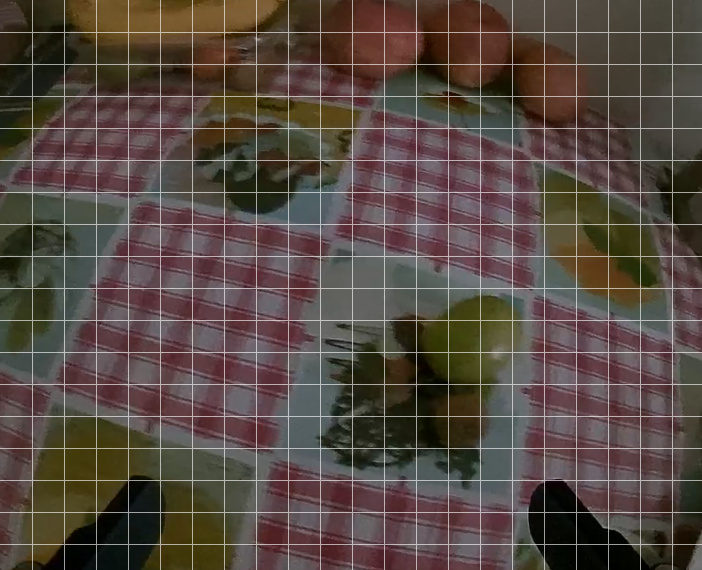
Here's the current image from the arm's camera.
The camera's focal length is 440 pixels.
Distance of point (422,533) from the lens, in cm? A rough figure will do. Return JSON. {"result_cm": 18}
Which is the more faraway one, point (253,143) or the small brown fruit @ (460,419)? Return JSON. {"result": "point (253,143)"}
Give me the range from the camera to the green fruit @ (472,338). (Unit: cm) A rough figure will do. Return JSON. {"result_cm": 19}
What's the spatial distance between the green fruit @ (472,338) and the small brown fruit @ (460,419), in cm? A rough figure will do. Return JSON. {"result_cm": 4}
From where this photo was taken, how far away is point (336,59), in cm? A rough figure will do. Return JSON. {"result_cm": 32}
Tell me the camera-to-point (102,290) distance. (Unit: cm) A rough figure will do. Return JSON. {"result_cm": 22}
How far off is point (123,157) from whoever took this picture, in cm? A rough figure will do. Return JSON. {"result_cm": 26}
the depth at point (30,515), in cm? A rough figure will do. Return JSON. {"result_cm": 15}
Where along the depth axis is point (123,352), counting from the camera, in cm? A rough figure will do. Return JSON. {"result_cm": 20}
